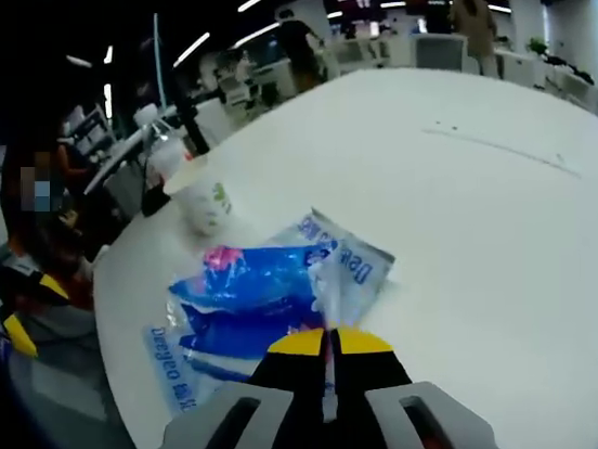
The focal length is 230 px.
distance from camera to the point at x=317, y=215 (mm): 204
the point at x=334, y=163/the blue tissue pack at x=252, y=286 closer to camera: blue tissue pack at x=252, y=286
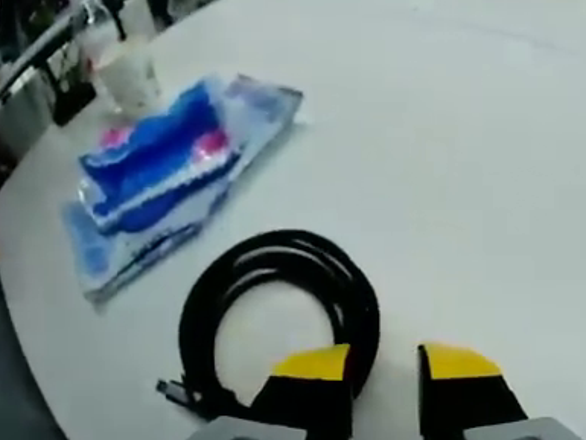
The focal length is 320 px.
distance from camera to the packs at x=163, y=172 (mm): 224
the point at x=574, y=168/the table at x=559, y=119 closer to camera: point at x=574, y=168
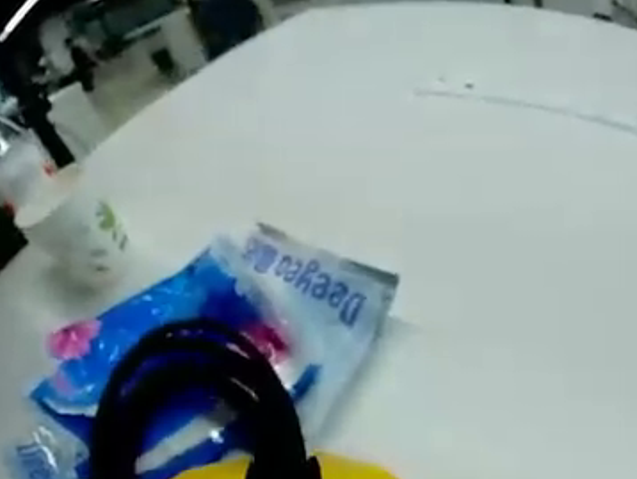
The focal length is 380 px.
distance from camera to the point at x=436, y=307 (mm): 177
the point at x=282, y=113/the point at x=404, y=323 closer to camera: point at x=404, y=323
